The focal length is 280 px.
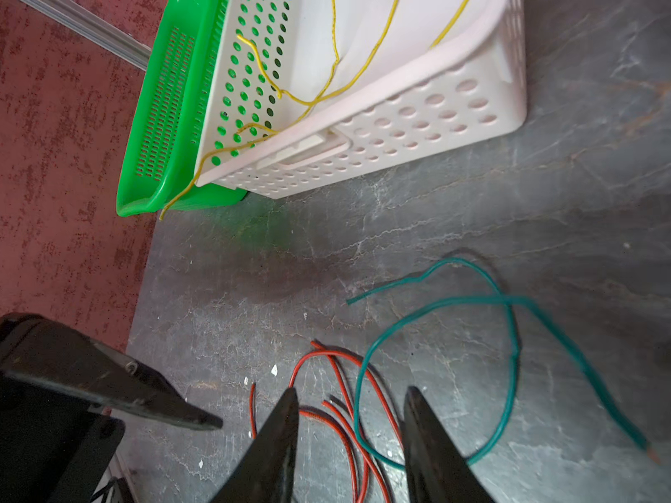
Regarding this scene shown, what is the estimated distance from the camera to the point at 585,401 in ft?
0.380

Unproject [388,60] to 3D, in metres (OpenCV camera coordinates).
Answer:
(0.044, -0.146, 0.227)

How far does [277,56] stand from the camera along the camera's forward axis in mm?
320

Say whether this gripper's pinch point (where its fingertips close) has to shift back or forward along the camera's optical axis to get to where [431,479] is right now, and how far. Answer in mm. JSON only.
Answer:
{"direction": "back", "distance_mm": 30}

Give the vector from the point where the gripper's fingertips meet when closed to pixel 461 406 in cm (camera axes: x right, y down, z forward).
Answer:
(6.3, 2.8, 5.3)

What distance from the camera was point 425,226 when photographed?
18.1 centimetres

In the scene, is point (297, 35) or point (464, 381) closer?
point (464, 381)

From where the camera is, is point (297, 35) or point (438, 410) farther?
point (297, 35)

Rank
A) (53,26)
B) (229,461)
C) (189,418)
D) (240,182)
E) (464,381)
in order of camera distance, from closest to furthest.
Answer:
(189,418), (464,381), (240,182), (229,461), (53,26)

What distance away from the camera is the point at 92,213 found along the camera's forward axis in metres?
0.605

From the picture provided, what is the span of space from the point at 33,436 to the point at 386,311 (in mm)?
177

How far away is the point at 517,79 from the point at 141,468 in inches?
23.81

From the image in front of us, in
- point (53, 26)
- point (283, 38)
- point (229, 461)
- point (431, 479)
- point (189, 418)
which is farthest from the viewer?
point (53, 26)

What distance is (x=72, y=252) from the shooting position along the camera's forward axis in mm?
585

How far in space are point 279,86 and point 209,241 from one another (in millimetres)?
221

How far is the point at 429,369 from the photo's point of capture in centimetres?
16.4

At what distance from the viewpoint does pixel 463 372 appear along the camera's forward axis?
0.151 m

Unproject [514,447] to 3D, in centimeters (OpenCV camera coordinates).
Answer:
(8.4, 8.6, 13.0)

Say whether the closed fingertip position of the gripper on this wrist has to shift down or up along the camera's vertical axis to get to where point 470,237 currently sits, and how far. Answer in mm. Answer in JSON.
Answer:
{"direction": "up", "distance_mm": 57}

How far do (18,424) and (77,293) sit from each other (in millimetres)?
617

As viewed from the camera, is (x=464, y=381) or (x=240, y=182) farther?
(x=240, y=182)

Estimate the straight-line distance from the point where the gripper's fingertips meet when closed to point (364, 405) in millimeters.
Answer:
107

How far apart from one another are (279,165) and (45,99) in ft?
2.114

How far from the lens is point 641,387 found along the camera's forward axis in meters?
0.106

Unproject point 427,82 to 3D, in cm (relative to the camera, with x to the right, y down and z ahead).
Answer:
(4.0, -6.9, 12.0)

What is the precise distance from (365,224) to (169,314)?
40.6 cm

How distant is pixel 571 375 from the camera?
0.395 ft
